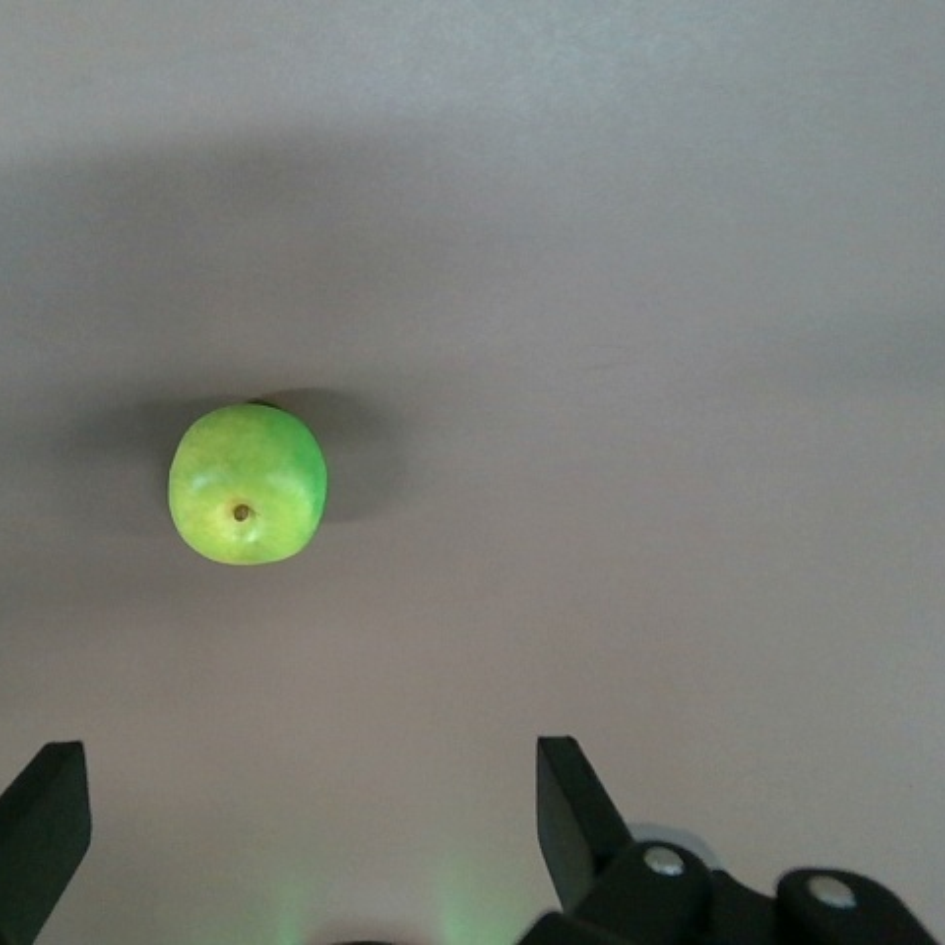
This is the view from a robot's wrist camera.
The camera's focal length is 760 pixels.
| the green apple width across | 0.078 m |
